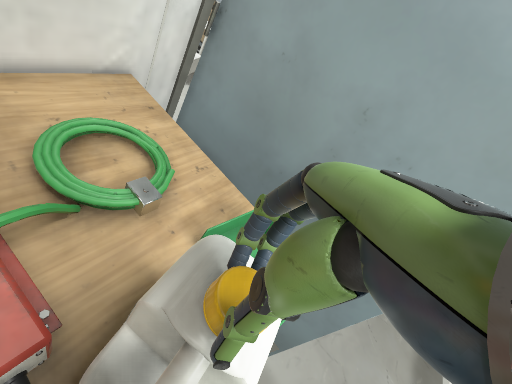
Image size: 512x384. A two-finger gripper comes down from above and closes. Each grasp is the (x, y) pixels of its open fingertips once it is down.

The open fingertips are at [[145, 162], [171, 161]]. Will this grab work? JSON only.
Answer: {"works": true}

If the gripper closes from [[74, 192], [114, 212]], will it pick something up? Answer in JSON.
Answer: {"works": false, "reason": "too_narrow"}

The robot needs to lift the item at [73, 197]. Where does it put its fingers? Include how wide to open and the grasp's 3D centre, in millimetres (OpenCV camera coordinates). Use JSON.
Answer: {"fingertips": [[148, 172], [176, 178]], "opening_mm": 59, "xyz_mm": [-199, -35, 546]}

